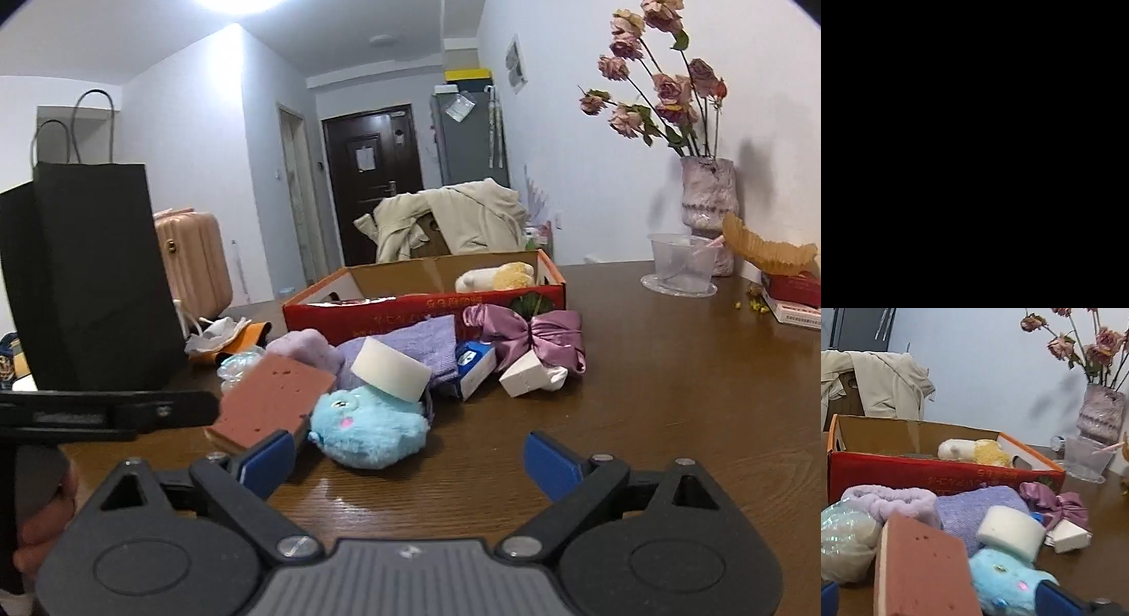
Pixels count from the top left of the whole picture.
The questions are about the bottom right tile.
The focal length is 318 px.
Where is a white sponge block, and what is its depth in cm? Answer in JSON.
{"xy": [1010, 532], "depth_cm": 26.3}
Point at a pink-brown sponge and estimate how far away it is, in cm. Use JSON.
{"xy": [927, 582], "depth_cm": 20.7}
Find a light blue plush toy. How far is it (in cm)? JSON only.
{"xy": [1008, 587], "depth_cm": 23.7}
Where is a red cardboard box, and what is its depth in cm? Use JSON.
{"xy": [940, 472], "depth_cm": 38.1}
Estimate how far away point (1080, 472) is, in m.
0.72
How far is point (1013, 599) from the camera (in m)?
0.23
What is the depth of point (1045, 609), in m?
0.13
